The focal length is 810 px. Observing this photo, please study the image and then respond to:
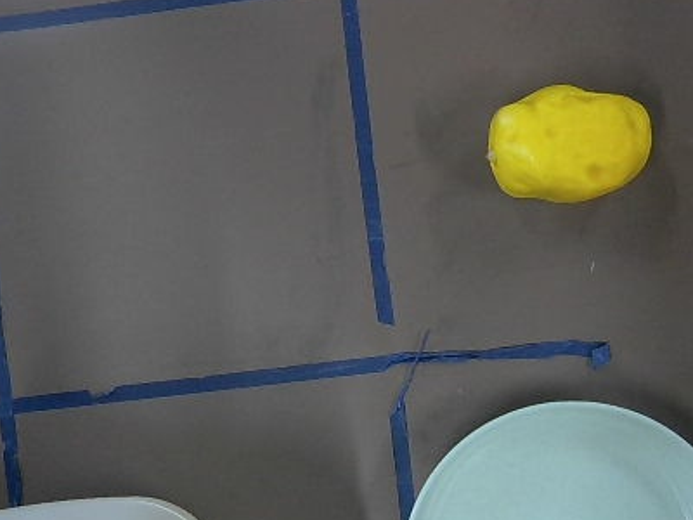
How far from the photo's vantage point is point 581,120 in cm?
44.2

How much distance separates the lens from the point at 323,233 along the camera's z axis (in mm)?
500

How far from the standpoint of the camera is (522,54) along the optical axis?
0.496 meters

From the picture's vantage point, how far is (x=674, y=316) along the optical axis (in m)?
0.492

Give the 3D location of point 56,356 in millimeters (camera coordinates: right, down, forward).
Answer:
(-183, 61, 505)

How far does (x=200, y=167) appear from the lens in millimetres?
503

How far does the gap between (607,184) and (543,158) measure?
41 millimetres

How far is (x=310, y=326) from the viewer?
500 millimetres

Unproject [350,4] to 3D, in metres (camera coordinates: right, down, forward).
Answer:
(0.003, -0.157, 0.500)

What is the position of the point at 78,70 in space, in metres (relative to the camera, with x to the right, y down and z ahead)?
(-0.168, -0.119, 0.506)

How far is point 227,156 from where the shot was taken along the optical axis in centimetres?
50.3

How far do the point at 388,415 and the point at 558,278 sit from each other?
0.439ft

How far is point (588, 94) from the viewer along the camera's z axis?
1.482 ft

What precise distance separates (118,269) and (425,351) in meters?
0.198

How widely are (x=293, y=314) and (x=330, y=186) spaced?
8.3 cm

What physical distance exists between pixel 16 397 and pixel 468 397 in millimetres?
285

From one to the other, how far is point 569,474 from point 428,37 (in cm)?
27.9

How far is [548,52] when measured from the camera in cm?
49.6
